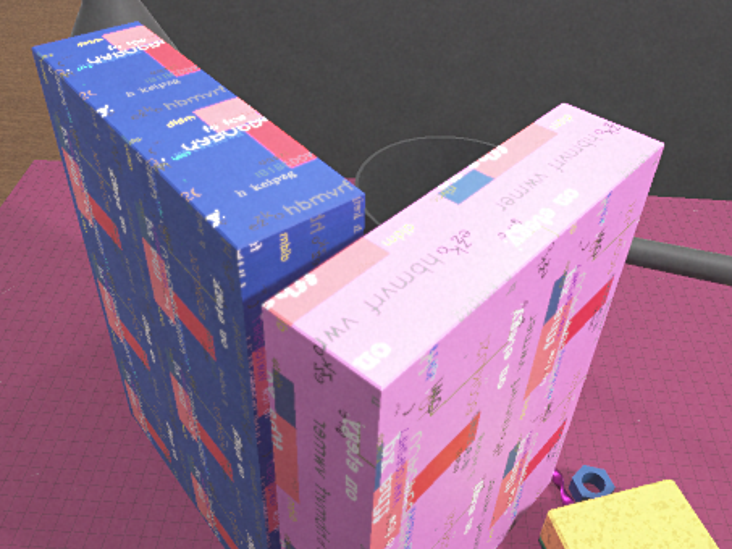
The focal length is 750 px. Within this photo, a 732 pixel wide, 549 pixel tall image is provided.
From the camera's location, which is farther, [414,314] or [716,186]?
[716,186]

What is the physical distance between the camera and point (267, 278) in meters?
0.281

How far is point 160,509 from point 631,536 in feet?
1.004

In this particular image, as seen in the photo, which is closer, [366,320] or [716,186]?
[366,320]

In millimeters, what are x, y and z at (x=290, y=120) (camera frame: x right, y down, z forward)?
(-106, -216, 1043)

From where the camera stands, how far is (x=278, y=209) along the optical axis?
28.0 centimetres

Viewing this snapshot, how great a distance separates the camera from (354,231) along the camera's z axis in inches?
11.78

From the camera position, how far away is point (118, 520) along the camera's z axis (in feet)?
1.654

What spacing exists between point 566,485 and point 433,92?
2.017ft

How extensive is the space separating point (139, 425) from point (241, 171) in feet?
1.065

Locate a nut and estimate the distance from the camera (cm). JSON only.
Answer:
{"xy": [592, 478], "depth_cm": 53.2}

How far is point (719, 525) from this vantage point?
51.5cm

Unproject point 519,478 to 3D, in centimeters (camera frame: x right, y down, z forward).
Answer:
(9.2, 12.2, 45.0)

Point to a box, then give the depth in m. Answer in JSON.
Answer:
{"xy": [193, 262], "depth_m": 0.307}

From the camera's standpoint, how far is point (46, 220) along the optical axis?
29.10 inches

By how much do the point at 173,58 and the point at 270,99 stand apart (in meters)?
0.668

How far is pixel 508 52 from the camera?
3.143 ft

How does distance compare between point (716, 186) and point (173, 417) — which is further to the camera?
point (716, 186)

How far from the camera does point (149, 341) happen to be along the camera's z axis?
1.396 feet
